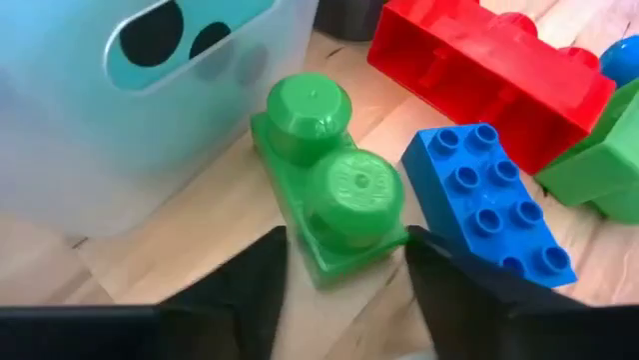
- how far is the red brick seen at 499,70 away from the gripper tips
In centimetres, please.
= 8.9
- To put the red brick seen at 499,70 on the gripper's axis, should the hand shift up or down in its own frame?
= up
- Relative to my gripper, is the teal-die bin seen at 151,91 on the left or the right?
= left
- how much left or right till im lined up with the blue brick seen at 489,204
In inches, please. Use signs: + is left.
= -1.9
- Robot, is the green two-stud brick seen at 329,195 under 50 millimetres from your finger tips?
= yep
